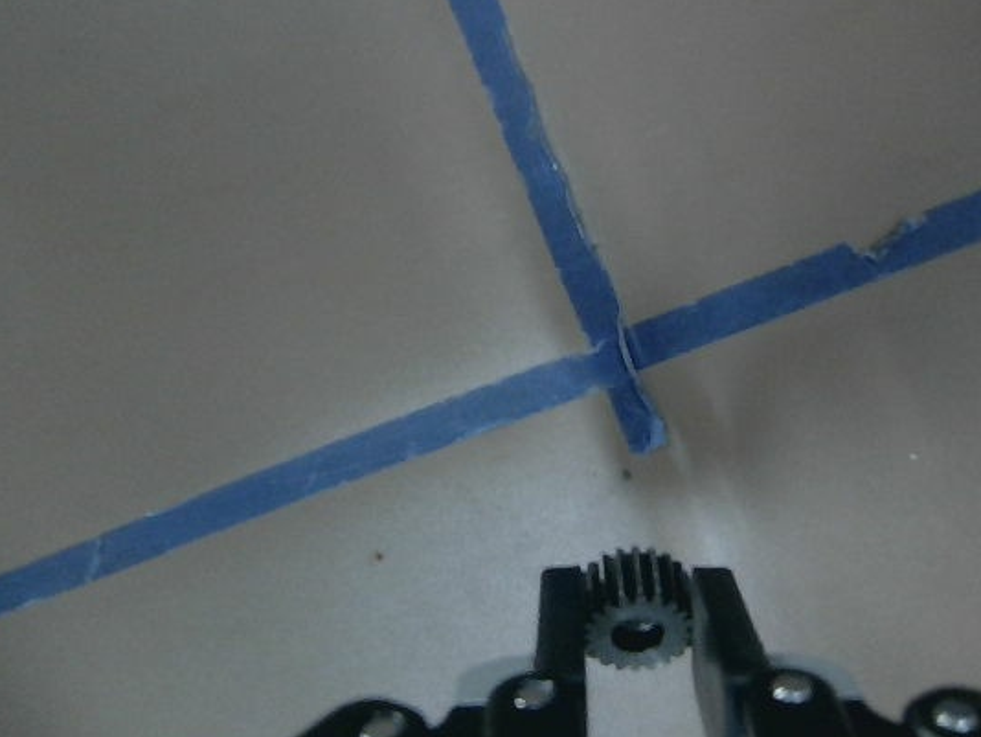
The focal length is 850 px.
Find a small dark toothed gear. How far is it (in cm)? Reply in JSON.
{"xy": [640, 600], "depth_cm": 15.0}
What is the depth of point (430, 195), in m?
0.190
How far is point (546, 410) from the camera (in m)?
0.194
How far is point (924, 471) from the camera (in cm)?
18.6
